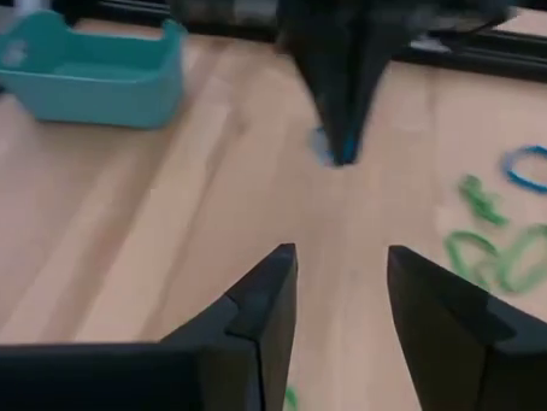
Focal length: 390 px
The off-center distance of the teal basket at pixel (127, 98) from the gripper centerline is 6.3 inches left.
